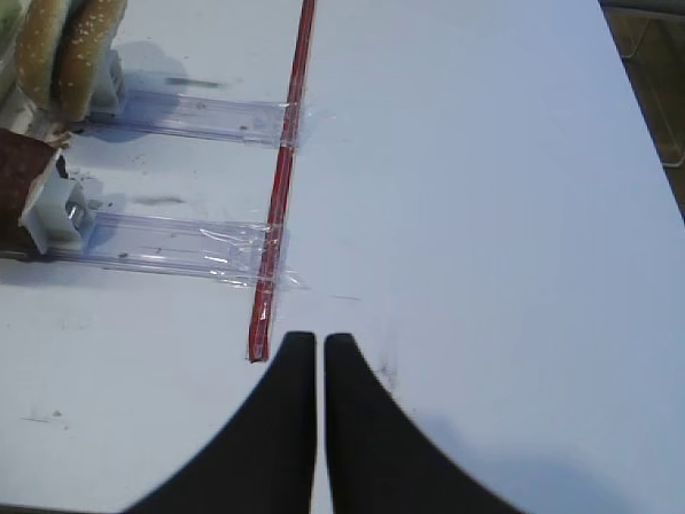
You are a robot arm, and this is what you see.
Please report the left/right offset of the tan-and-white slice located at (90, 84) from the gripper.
left 13.6 cm
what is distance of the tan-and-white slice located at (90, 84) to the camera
33.6 cm
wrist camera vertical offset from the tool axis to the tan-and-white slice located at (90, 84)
up 2.0 cm
